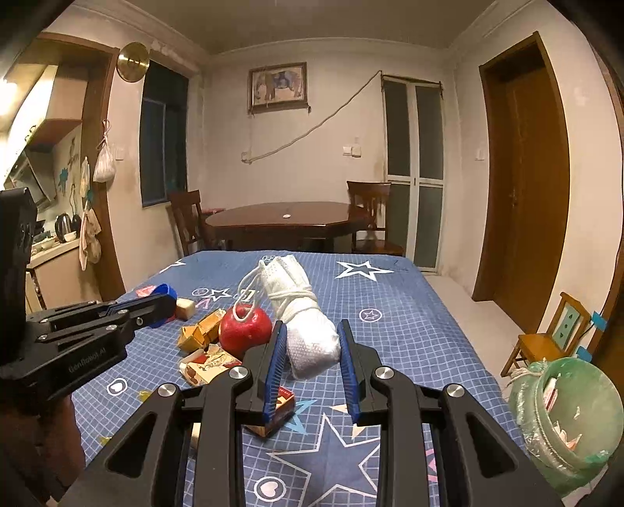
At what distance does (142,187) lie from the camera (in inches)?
57.18

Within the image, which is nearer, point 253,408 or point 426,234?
point 253,408

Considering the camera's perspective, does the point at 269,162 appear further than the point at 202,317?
Yes

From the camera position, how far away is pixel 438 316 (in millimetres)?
389

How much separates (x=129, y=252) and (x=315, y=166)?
1.77 meters

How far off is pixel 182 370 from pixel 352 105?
241.7cm

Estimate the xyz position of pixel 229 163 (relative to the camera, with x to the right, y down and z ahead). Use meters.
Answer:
(-0.839, -1.044, 2.206)

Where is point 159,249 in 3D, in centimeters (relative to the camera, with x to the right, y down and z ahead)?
(-124.3, -13.4, 167.9)

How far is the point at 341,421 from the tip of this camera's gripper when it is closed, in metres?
0.16

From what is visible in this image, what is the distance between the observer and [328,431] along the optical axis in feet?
0.66

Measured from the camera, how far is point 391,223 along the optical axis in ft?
7.69

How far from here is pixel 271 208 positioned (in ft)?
5.95

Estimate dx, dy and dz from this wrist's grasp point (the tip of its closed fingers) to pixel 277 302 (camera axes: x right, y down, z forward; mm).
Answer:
(-21, -15, 10)

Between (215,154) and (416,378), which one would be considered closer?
(416,378)

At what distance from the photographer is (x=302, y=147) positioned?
6.899ft

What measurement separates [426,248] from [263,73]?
2.53 m

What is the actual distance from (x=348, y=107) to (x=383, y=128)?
396 mm

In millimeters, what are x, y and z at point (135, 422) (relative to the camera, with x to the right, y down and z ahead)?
(-56, 50, 48)

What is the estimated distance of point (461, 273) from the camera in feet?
6.95

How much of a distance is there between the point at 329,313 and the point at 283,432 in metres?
0.25

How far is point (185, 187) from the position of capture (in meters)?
2.14

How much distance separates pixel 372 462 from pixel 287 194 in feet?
7.54

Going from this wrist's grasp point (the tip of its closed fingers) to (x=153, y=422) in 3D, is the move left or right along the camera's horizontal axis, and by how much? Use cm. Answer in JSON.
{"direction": "left", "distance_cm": 5.4}

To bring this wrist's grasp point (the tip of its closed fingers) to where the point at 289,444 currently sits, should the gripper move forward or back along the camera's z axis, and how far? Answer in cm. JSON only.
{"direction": "forward", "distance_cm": 5.8}

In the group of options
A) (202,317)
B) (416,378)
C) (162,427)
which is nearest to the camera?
(162,427)

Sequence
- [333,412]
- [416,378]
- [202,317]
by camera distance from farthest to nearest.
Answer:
[202,317], [416,378], [333,412]

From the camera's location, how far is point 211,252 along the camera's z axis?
801 millimetres
